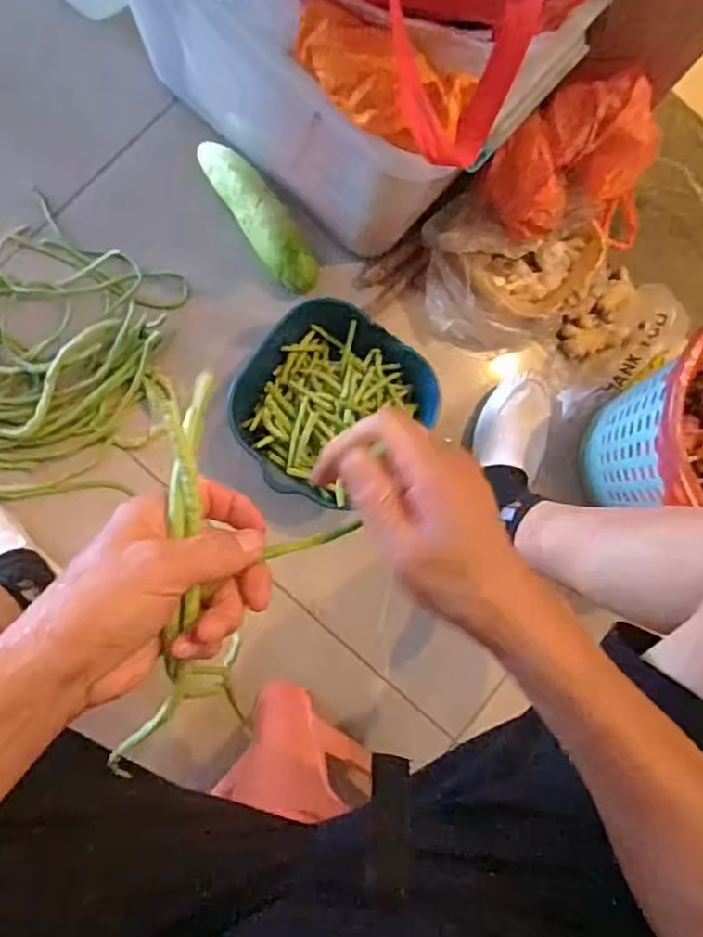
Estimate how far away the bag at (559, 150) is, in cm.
73.7
